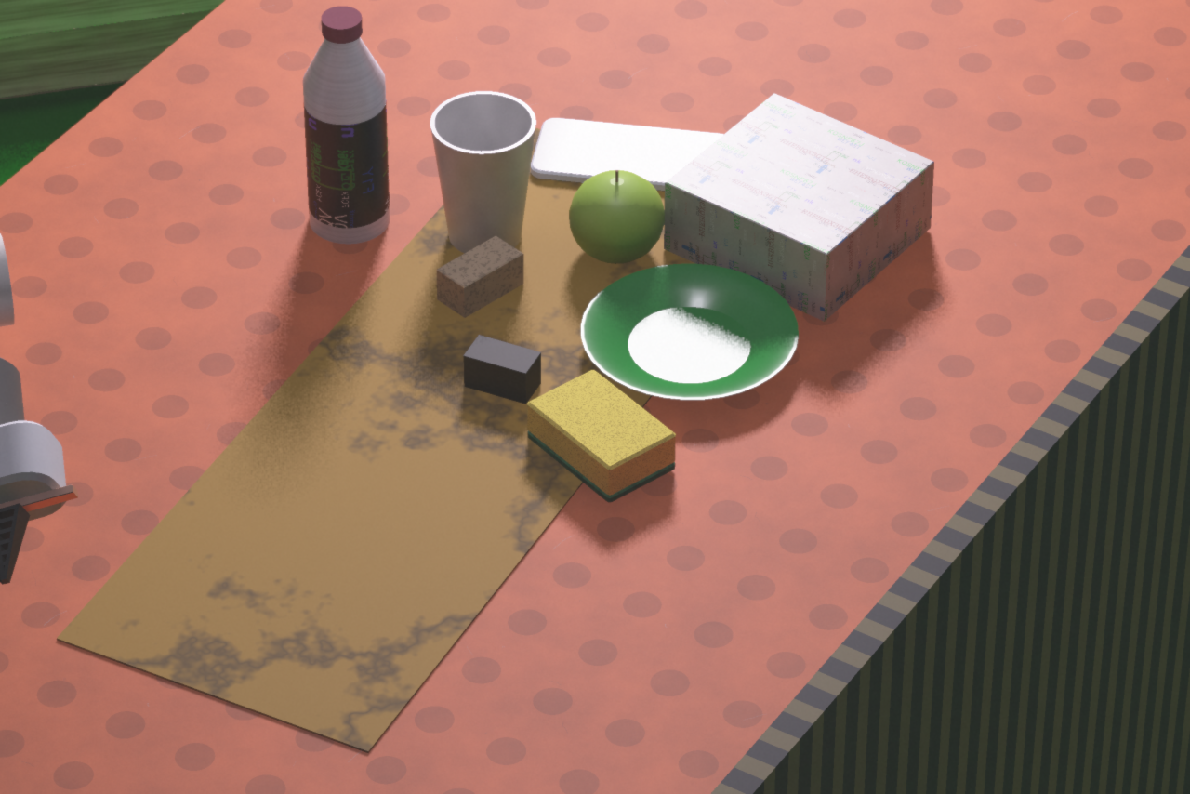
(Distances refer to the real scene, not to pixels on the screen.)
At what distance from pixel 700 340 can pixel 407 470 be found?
25.5 centimetres

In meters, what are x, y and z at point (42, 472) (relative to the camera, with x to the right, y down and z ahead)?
(-0.347, 0.048, 2.967)

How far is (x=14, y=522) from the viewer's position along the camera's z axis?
116.99 inches

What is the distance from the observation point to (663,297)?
3508 millimetres

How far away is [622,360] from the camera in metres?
3.45

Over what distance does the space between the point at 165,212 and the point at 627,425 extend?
46.0 cm

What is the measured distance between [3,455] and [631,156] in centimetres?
81.4

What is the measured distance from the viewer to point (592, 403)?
337.4 centimetres

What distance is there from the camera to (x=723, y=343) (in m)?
3.47

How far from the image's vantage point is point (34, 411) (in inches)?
134.70

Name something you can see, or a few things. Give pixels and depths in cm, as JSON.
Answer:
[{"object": "box", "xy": [480, 276], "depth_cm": 349.3}, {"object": "sponge", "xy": [601, 436], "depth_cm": 334.5}]

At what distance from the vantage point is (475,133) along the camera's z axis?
3.56 metres

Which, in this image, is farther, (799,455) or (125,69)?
(125,69)

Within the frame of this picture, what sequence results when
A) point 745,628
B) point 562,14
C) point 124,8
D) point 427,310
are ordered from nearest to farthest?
1. point 745,628
2. point 427,310
3. point 562,14
4. point 124,8

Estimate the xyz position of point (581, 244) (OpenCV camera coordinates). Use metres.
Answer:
(-0.010, -0.114, 3.532)

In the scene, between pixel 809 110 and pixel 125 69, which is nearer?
pixel 809 110

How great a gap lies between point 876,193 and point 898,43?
29.6 cm

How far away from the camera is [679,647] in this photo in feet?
10.59
